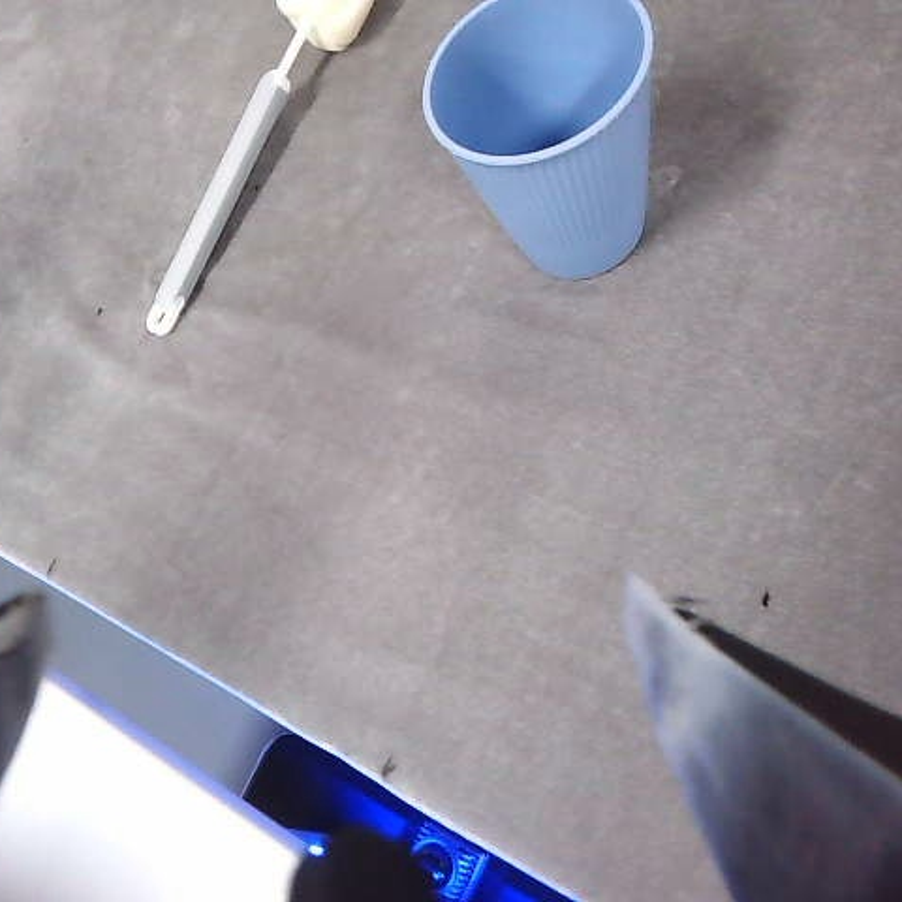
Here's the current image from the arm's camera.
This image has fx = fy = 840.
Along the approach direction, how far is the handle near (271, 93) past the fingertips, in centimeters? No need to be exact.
41 centimeters.
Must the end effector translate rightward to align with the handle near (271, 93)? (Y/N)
N.
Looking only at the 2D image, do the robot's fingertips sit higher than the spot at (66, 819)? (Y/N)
Y.
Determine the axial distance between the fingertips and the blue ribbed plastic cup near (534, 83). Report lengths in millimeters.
278 millimeters.
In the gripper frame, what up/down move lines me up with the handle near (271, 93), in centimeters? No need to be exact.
Up: 9 centimeters.
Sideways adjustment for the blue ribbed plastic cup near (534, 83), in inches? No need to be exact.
Right: 3 inches.
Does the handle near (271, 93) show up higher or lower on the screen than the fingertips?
Higher.
